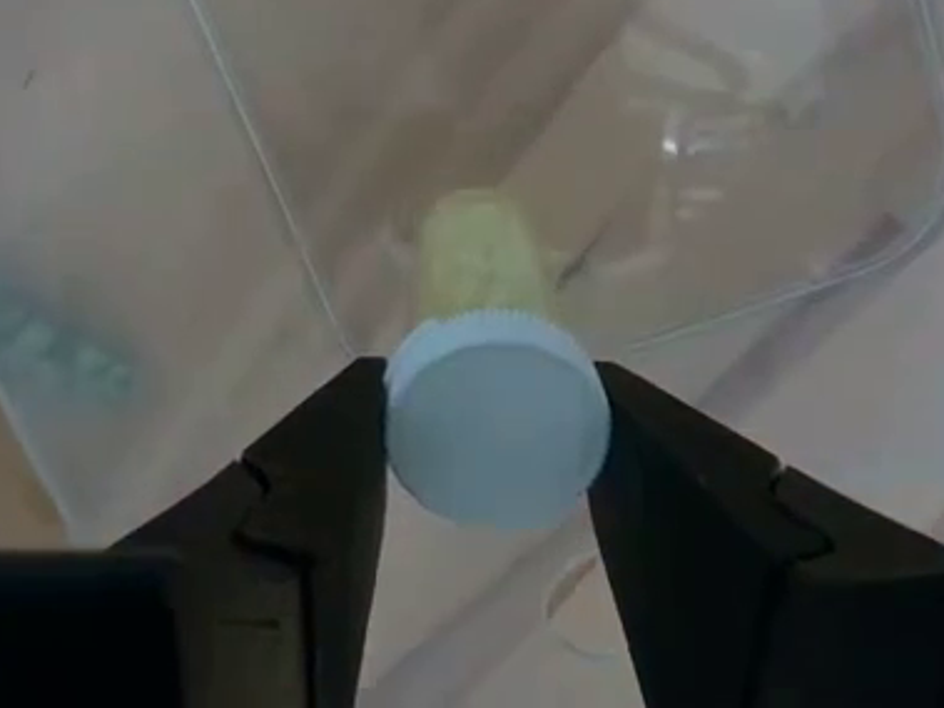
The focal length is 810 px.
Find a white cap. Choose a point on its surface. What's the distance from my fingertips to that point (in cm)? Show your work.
Where the fingertips would meet: pixel (496, 408), depth ≈ 11.0 cm
White cap: pixel (496, 392), depth ≈ 9.1 cm
Ahead = object depth - fingertip depth = 9.1 - 11.0 = -1.9 cm
Right of the fingertips ≈ -0.2 cm
Down from the fingertips ≈ -0.5 cm
Total distance = √(ahead² + right² + down²) = √((-1.9)² + (-0.2)² + (-0.5)²) = 2.0 cm
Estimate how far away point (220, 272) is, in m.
0.162
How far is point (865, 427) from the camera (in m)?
0.158
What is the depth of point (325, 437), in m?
0.081
